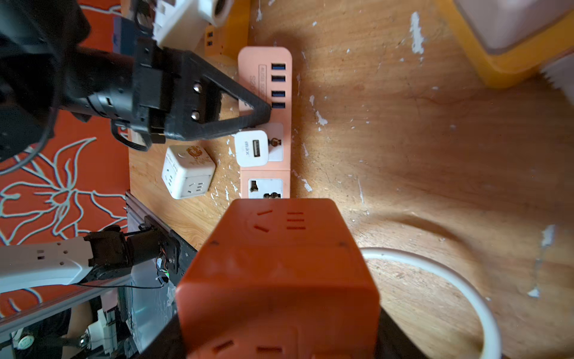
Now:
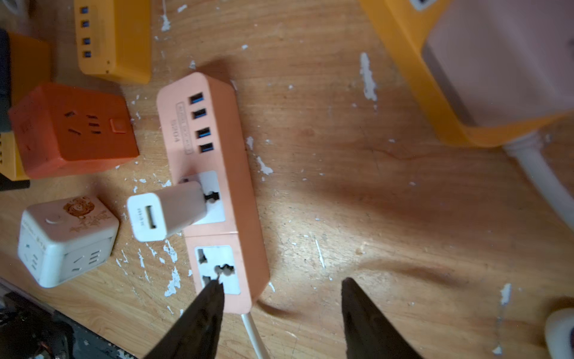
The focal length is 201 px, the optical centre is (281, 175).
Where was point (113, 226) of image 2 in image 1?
[212, 167]
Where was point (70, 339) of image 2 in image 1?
[177, 250]
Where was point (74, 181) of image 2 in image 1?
hidden
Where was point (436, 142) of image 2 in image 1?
[480, 86]
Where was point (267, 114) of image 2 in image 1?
[327, 75]
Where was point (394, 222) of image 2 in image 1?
[431, 162]
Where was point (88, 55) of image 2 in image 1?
[210, 43]
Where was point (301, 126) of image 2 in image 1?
[354, 83]
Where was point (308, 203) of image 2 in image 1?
[354, 148]
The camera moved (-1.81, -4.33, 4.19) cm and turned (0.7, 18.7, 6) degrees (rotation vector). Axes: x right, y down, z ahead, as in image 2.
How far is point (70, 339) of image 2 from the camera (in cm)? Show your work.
Same point in image 1: (177, 250)
Lens distortion: small, but non-square pixels can throw off triangulation
Depth ≈ 29.8 cm
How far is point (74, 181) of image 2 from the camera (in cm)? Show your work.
Same point in image 1: hidden, so can't triangulate
Depth ≈ 25.0 cm
